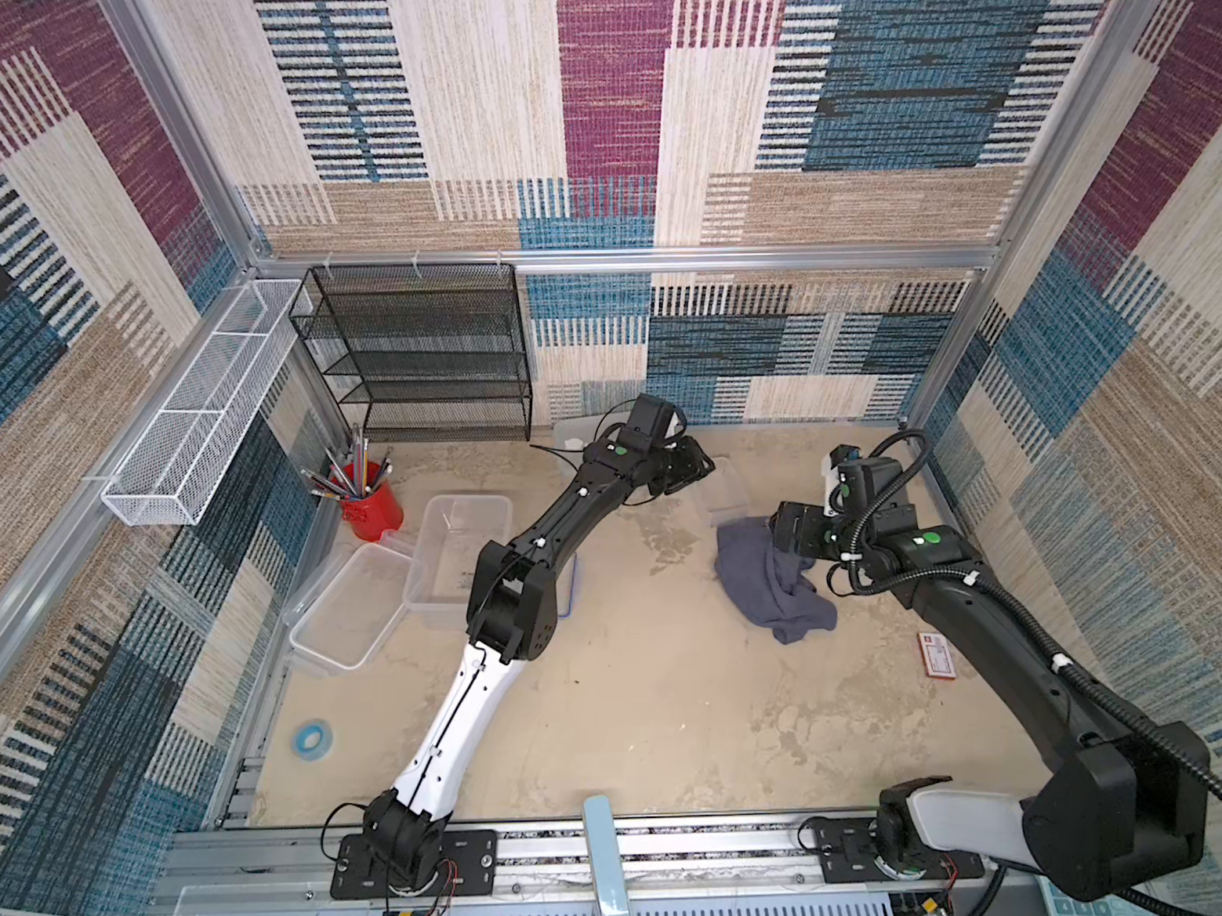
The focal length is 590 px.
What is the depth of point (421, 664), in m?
0.922
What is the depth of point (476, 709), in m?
0.669
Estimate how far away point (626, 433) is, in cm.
84.2
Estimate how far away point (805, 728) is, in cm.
85.3
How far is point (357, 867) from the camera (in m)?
0.744
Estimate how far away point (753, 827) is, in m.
0.785
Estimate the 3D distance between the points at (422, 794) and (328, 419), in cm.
78.7
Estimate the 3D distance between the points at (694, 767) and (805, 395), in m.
0.756
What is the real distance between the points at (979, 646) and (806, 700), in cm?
40.9
